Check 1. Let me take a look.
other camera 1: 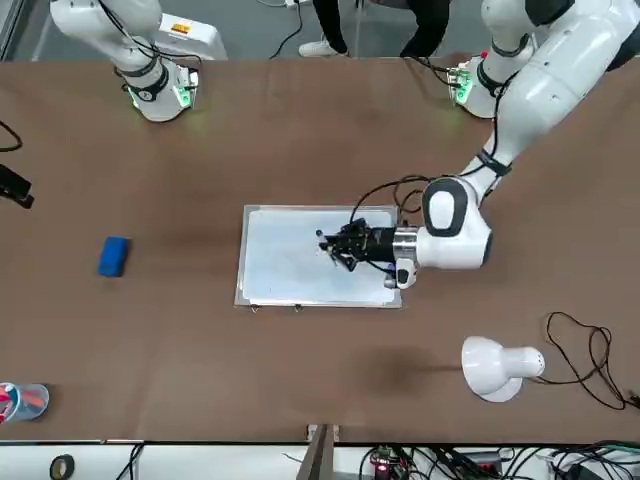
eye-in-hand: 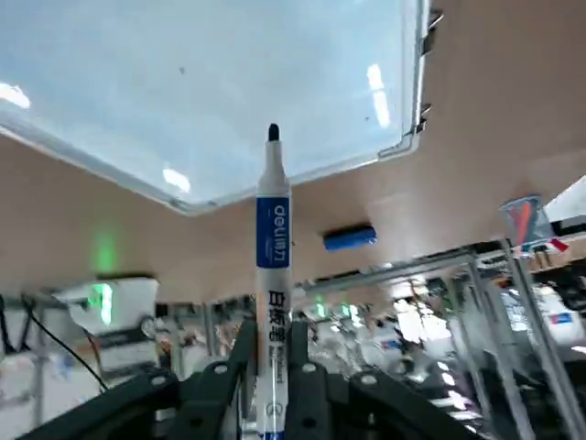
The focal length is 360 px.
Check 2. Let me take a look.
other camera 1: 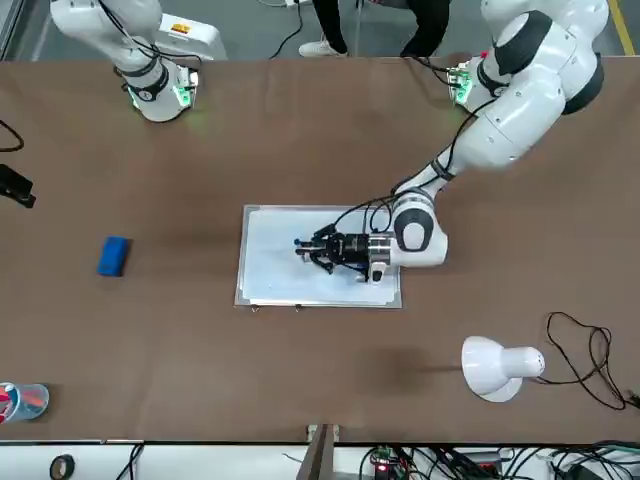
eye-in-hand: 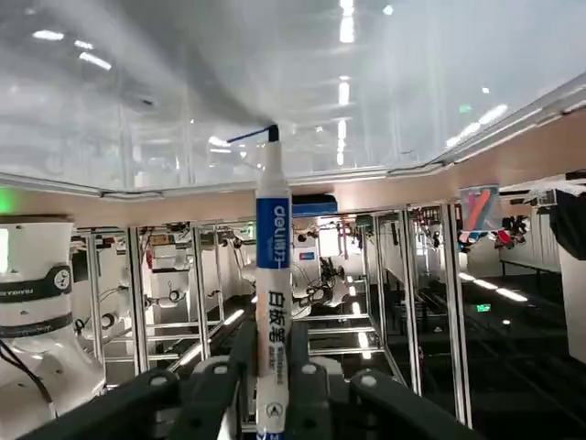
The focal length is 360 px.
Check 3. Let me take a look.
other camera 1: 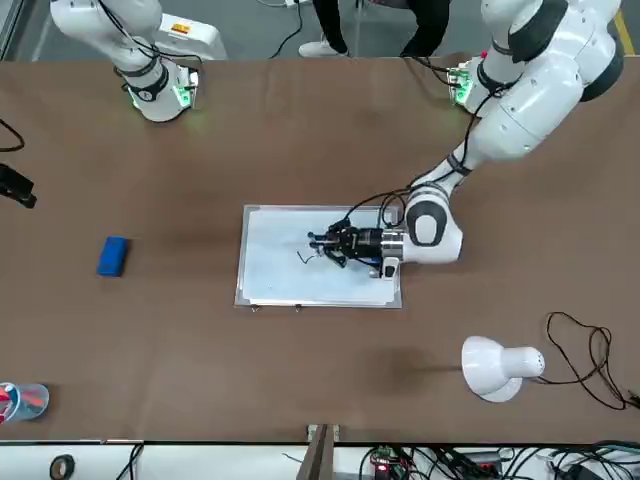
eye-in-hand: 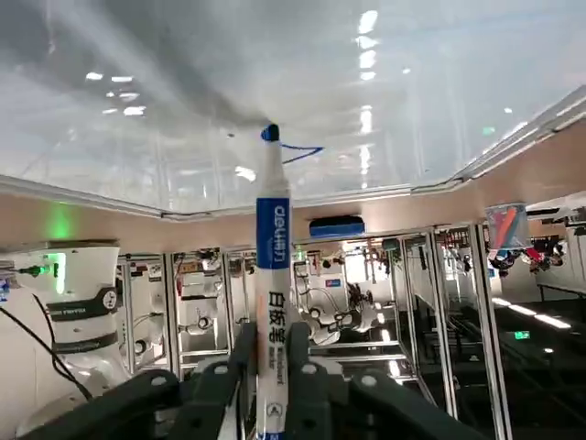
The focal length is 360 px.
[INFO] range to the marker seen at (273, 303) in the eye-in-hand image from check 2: 0.138 m.
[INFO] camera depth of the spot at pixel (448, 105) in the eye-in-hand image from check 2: 0.144 m.
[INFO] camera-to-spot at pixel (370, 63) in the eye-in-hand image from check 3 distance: 0.106 m.
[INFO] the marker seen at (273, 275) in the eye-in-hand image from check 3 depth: 0.139 m.
